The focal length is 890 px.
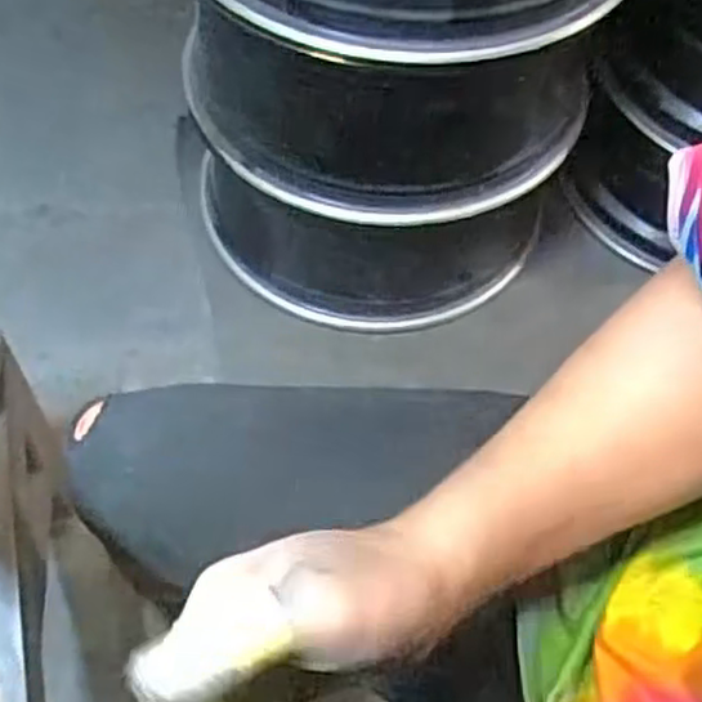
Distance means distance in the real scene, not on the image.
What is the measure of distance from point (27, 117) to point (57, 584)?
647mm

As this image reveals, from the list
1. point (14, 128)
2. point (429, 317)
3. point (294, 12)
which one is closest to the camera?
point (294, 12)

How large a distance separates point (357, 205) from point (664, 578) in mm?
542

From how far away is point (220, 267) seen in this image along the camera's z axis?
3.678 ft

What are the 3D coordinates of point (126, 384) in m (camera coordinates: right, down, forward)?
(-0.266, 0.036, 1.048)

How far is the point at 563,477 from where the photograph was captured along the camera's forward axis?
36.2cm

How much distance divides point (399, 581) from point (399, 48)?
0.527 metres

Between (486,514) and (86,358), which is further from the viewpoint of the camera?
(86,358)

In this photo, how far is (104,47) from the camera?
1.290m

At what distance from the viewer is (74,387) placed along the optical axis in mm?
1044

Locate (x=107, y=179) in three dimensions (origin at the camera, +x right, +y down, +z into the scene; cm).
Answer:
(-33.0, -23.5, 117.6)

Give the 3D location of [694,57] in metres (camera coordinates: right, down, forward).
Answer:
(0.368, -0.318, 0.938)

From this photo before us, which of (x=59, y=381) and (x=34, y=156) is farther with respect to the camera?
(x=34, y=156)

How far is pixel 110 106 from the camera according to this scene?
124.3 cm

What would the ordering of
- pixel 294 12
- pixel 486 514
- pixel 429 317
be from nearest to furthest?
1. pixel 486 514
2. pixel 294 12
3. pixel 429 317

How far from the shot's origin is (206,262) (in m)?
1.123

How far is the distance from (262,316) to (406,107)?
13.81 inches

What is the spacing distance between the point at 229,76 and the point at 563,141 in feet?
1.181

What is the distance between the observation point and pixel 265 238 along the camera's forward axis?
1038 millimetres

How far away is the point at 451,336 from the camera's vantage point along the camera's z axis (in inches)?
43.43

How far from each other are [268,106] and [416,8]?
0.222 metres

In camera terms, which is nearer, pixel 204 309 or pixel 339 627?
pixel 339 627

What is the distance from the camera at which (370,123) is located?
852mm
